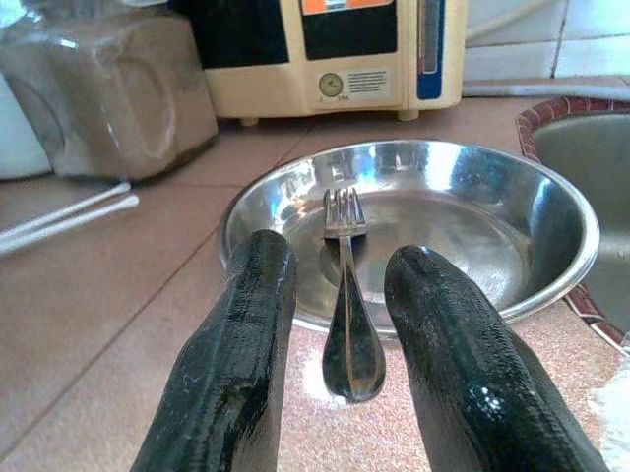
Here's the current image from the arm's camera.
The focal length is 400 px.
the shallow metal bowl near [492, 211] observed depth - 8.3 in
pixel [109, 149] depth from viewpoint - 11.2 in
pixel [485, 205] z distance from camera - 8.4 in
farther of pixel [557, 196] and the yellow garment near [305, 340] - Yellow garment not found
